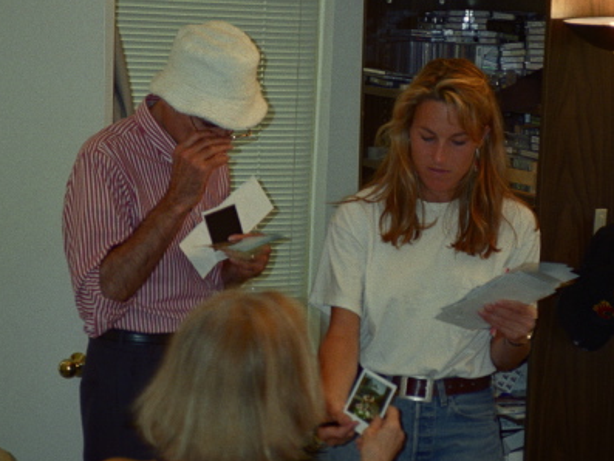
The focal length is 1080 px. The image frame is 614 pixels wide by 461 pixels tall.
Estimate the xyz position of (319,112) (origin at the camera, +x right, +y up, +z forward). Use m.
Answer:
(0.05, 0.45, 4.13)

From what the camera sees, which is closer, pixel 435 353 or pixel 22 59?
pixel 435 353

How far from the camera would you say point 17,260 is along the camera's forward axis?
2.79m

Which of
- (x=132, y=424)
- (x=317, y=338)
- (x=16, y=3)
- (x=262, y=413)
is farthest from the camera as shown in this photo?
(x=317, y=338)

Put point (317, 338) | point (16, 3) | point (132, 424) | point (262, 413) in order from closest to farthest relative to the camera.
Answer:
point (262, 413)
point (132, 424)
point (16, 3)
point (317, 338)

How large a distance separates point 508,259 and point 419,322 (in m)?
0.25

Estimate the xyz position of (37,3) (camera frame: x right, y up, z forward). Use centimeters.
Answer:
(-68, 57, 274)

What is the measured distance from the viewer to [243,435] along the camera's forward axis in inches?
59.9

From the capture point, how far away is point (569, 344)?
8.86 feet

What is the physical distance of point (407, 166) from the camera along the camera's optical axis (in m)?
2.38

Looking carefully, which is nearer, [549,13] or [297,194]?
[549,13]

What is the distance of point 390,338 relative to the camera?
231 centimetres

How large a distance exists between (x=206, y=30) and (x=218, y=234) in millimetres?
453

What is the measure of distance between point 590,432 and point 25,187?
5.18ft

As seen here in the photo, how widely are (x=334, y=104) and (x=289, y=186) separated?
0.35 m

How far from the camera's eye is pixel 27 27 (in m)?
2.74

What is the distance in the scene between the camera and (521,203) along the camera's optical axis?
2469 millimetres

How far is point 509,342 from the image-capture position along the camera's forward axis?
2.30 m

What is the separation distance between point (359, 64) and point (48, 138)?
64.6 inches

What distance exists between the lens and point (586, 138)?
2.66 metres

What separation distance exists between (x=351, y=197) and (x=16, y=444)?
1.16 metres

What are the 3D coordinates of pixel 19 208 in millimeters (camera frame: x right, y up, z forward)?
(-749, 58, 2787)
